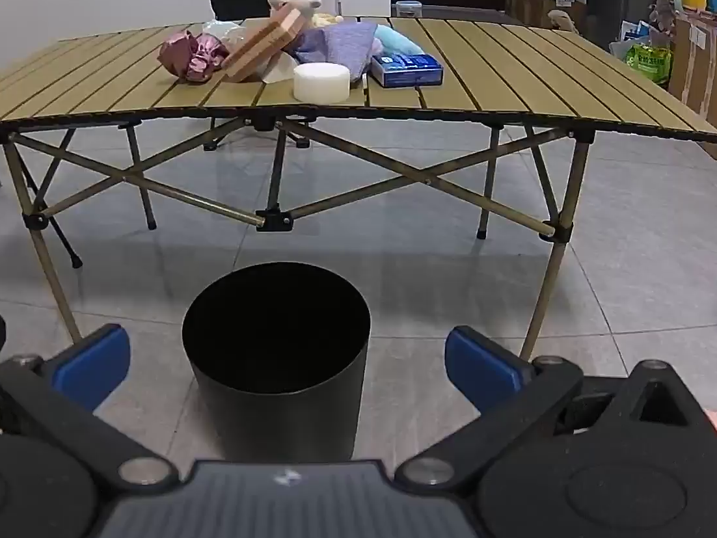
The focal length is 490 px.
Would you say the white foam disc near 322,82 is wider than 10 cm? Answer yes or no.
no

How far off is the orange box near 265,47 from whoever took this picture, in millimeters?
531 mm

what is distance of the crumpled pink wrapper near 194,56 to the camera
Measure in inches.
22.2 in

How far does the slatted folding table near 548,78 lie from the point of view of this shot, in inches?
22.4 in

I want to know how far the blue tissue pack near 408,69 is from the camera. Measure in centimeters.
51.9 cm

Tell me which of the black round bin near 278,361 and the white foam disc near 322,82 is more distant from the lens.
the black round bin

